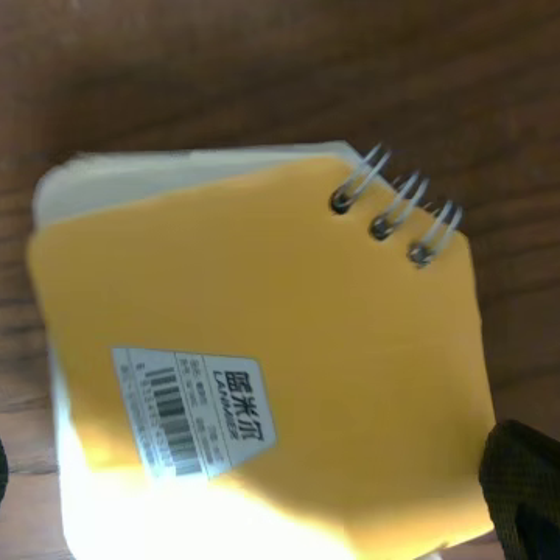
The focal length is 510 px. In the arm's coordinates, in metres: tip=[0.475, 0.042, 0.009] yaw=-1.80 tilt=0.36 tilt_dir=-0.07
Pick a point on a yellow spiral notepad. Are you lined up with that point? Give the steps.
Yellow spiral notepad: pixel (260, 358)
Going straight down, the gripper lands at: (238, 462)
Offset right in the image ≈ 0.003 m
Offset up in the image ≈ 0.020 m
Image right, in the arm's axes = (cos(yaw), sin(yaw)) = (cos(-1.80), sin(-1.80)) = (-0.227, -0.974)
Image up, in the arm's axes = (-sin(yaw), cos(yaw)) = (0.974, -0.227)
Move = offset right × image right + offset up × image up = 0.003 × (-0.227, -0.974) + 0.020 × (0.974, -0.227) = (0.019, -0.007) m
Goal = tip + move = (0.475, 0.042) + (0.019, -0.007) = (0.494, 0.035) m
Distance to move = √(0.019² + (-0.007)²) = 0.02025 m
Lined up (within 0.02 m)? 0.02025 ≥ 0.02, so no
